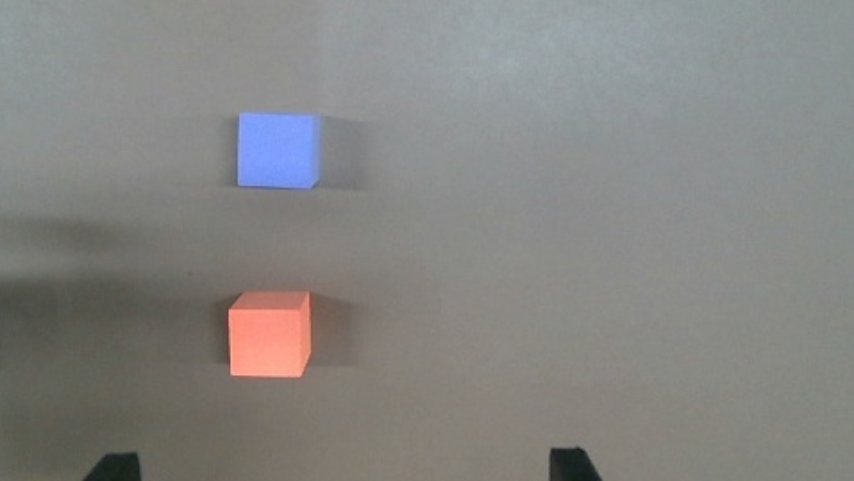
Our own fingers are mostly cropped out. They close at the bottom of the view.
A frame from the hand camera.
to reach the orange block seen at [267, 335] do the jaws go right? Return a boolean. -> False
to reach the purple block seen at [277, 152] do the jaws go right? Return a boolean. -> False
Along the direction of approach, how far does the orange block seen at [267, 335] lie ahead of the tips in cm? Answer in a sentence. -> Looking down the gripper's axis, the fingertips are behind the orange block seen at [267, 335] by 41.9 centimeters.
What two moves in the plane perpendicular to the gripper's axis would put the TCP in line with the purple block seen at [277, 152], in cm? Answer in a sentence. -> To center the purple block seen at [277, 152] on the tool axis, the gripper moves 7.8 centimeters to the left and 5.9 centimeters up.
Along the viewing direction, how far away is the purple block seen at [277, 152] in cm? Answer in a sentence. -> The purple block seen at [277, 152] appears at a camera distance of 56.4 centimeters.
